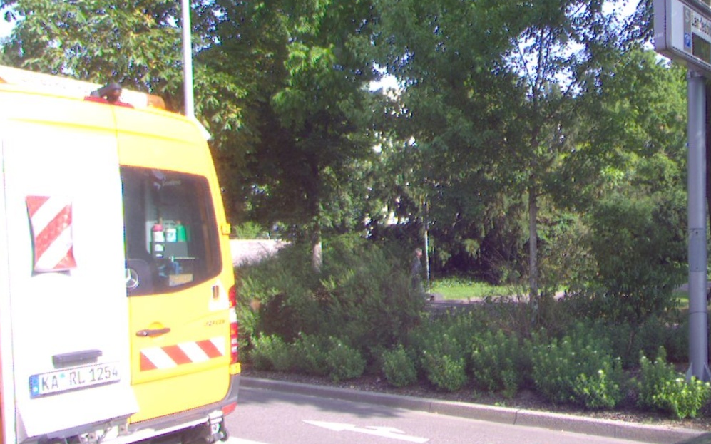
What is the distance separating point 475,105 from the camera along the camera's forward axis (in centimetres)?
961

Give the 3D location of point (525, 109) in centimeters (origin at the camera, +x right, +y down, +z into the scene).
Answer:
(251, -161, 1019)

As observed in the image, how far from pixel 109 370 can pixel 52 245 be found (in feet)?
2.68

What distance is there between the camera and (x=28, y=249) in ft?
13.8

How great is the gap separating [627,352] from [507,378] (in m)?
1.98

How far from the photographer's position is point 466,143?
30.2 feet

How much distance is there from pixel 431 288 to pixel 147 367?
22.1ft

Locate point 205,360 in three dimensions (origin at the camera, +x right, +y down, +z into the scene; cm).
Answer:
(-105, 97, 521)

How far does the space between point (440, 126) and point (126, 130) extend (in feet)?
17.0

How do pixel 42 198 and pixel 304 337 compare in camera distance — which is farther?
pixel 304 337

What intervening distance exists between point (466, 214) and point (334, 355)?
252 cm

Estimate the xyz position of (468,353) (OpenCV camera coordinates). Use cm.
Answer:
(137, 152, 833)

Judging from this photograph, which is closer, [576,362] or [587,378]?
[587,378]

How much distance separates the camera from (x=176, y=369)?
5275 millimetres

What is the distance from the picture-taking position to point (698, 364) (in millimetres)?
6977

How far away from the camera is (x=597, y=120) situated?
34.8 feet

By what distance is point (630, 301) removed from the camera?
9.36m

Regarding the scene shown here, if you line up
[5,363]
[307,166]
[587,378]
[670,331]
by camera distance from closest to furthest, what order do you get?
[5,363]
[587,378]
[670,331]
[307,166]

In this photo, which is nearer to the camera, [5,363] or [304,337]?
[5,363]

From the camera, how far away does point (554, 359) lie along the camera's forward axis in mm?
6963

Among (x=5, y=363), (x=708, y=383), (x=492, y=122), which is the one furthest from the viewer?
(x=492, y=122)

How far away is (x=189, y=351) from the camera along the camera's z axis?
199 inches

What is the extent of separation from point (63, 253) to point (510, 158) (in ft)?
23.0
